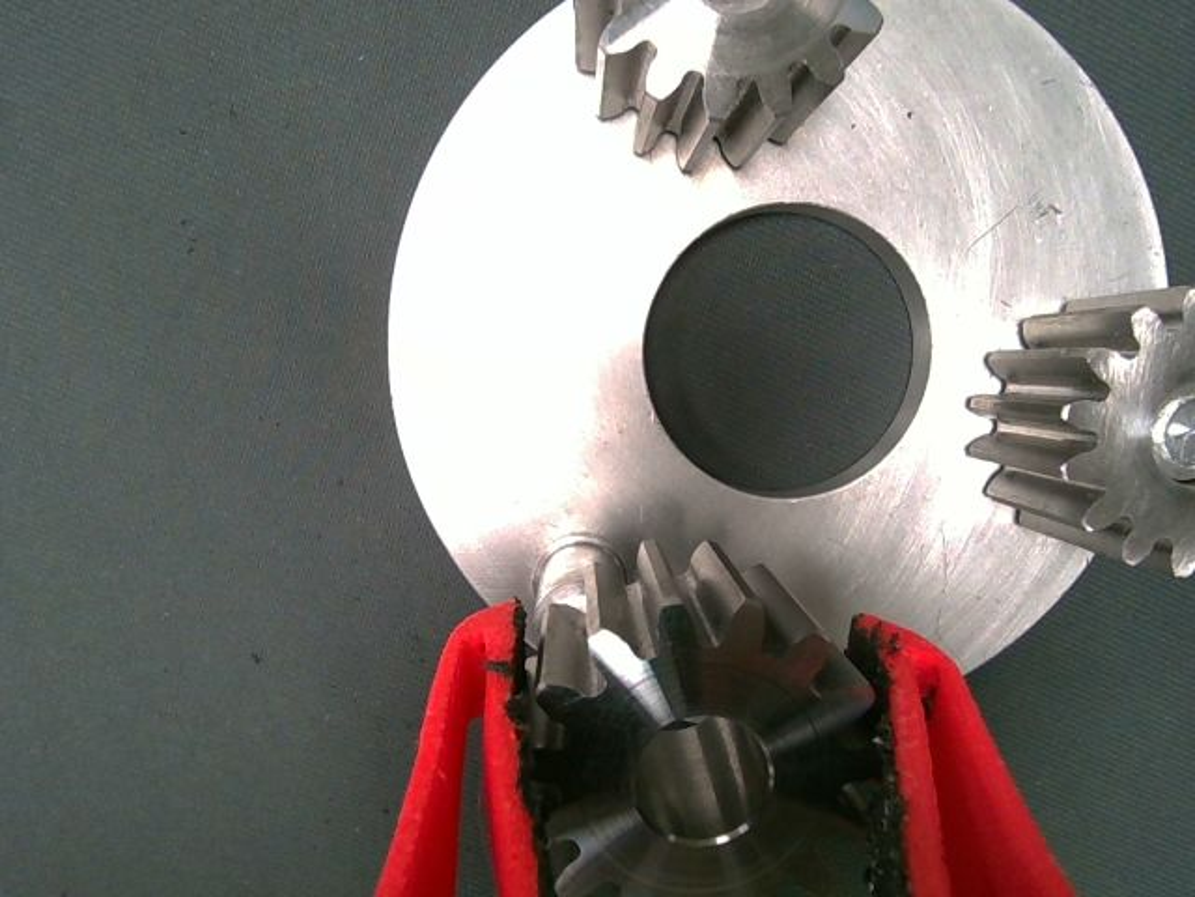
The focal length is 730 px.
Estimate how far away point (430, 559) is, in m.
0.139
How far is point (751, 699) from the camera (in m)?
0.077
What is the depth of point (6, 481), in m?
0.134
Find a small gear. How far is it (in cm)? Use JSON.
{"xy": [732, 73], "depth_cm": 10.0}
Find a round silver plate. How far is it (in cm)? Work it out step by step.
Pixel: (968, 150)
Endpoints: (400, 252), (1015, 338)
Span in pixels = √((1015 - 400)² + (338 - 252)²) = 621 px
Real span ≈ 11.3 cm
Depth = focal length · real span / span in pixels = 730 · 11.3 / 621 = 13.3 cm
